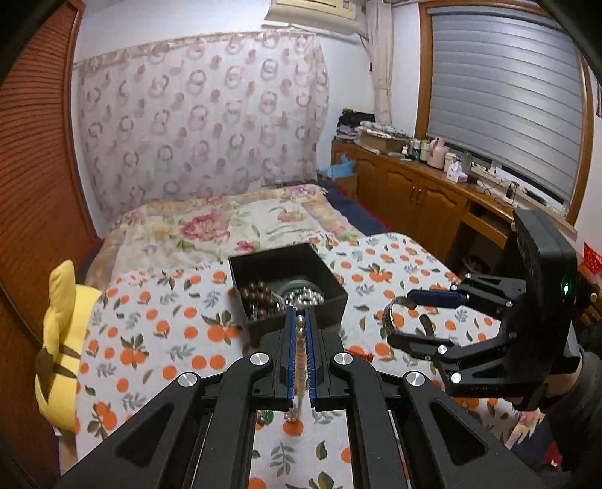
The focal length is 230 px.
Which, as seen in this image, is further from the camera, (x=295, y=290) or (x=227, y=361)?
(x=295, y=290)

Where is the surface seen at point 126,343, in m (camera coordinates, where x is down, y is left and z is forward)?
(0.125, 0.249, 0.243)

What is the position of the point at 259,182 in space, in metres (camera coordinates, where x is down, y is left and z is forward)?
(-0.704, 0.402, 2.128)

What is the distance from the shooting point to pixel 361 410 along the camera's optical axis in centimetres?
5.4

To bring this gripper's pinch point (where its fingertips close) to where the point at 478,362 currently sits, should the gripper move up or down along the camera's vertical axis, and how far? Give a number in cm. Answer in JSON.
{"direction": "down", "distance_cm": 4.3}

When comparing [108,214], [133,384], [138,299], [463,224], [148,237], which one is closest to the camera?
[133,384]

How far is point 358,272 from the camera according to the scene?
0.403m

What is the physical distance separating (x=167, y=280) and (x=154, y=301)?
51 millimetres

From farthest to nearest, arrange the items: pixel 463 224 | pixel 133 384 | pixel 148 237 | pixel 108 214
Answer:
pixel 108 214 > pixel 463 224 > pixel 148 237 > pixel 133 384

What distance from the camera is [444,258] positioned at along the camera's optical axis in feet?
4.393

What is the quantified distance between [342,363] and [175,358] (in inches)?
10.18

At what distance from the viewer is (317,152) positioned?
2.205 m

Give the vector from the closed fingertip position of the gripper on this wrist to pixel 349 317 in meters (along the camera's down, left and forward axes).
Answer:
(0.054, -0.071, 0.190)

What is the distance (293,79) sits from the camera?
1648 mm

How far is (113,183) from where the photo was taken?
1469mm

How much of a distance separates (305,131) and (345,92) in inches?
25.65

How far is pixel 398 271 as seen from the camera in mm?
411

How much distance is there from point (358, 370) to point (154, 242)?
3.643 ft

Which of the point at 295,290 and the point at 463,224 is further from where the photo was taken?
the point at 463,224

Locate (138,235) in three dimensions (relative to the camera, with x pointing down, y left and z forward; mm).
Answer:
(-100, 789, 924)

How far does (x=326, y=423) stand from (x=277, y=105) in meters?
2.193

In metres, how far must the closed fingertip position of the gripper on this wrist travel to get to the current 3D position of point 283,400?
0.066

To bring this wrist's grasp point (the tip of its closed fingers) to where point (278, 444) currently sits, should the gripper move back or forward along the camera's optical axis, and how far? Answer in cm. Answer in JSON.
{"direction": "forward", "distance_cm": 4.4}

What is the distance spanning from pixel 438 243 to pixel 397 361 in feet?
4.492

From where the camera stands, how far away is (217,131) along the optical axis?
169.2 centimetres

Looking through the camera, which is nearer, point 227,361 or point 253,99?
point 227,361

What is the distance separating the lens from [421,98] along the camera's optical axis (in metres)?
1.465
